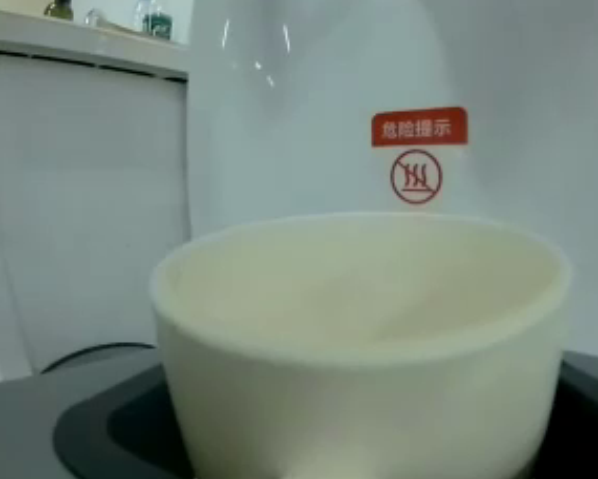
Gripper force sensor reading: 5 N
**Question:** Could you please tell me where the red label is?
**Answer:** On the glossy white surface

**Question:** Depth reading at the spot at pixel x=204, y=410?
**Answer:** 84 millimetres

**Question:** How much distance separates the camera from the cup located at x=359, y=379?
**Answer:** 63 millimetres

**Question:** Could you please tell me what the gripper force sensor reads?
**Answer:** The gripper force sensor reads 5 N.

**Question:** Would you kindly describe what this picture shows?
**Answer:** A close-up of a pale, round, open-topped container in front of a glossy white surface with a red Chinese warning label and a red prohibition symbol, with a shelf holding some bottles at the upper left.

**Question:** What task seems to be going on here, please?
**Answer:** A cup seems to be being placed at or taken from a white machine, possibly a drink dispenser.

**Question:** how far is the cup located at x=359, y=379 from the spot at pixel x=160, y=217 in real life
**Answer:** 609 millimetres

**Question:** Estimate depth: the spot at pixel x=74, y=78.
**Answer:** 449 millimetres

